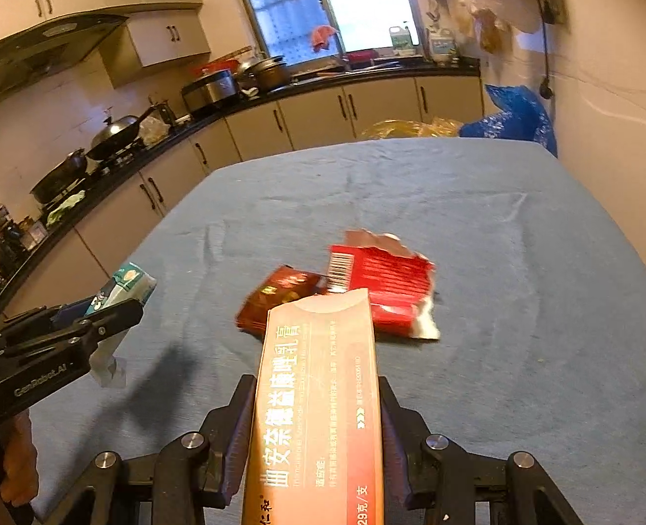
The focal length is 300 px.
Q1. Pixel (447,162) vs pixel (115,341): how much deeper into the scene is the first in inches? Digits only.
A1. 9.8

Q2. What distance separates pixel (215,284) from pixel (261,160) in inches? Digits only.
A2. 15.4

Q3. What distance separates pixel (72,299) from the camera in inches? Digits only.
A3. 29.7

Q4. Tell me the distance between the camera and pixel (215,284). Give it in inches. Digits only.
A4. 12.0

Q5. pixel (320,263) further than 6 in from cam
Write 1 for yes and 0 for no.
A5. 1

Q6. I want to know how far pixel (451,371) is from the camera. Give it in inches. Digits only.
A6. 6.8

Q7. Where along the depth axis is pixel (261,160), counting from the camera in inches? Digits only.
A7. 24.1

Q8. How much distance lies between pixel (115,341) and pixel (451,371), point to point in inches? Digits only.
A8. 8.9

